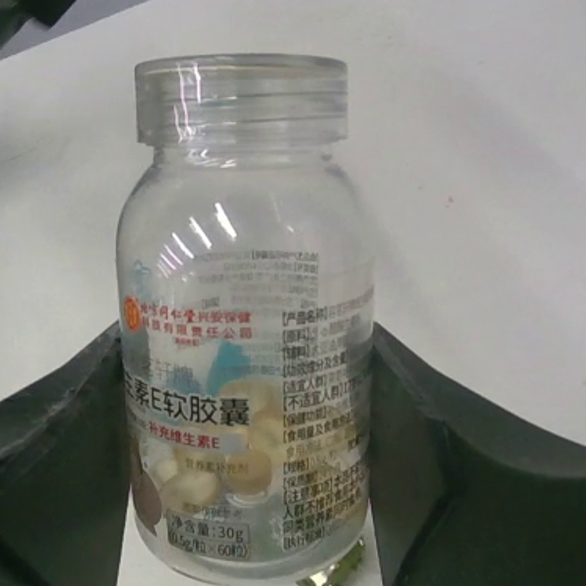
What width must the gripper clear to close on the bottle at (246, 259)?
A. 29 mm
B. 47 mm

B

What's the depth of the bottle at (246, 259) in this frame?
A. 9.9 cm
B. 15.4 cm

A

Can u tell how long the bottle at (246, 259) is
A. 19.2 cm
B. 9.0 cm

B

